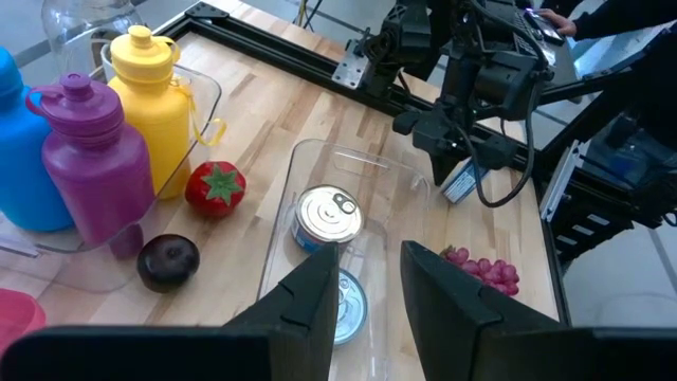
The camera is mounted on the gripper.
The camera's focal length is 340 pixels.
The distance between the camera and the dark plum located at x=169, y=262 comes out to 32.4 centimeters.
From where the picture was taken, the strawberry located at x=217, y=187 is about 38.2 centimeters away.
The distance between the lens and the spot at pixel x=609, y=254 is 195.7 centimeters.
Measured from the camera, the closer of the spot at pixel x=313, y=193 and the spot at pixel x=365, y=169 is the spot at pixel x=313, y=193.
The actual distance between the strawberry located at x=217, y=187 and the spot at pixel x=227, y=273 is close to 9.7 centimeters.
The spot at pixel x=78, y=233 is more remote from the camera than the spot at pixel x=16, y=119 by 9.7 centimeters.
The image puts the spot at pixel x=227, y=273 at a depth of 38.4 centimeters.
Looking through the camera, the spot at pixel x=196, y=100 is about 40.1 centimeters away.
